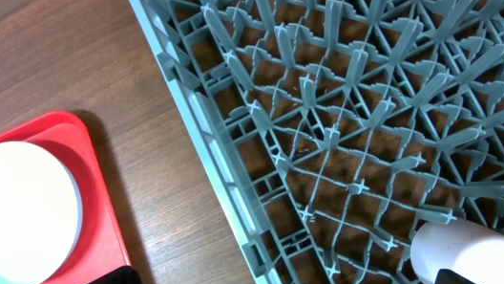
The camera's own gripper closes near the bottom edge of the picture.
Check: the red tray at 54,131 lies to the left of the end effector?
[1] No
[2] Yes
2
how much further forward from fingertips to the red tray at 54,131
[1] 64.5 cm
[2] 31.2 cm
2
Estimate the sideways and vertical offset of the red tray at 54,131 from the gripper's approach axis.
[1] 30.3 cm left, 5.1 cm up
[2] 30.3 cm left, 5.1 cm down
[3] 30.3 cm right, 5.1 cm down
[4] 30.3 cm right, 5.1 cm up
2
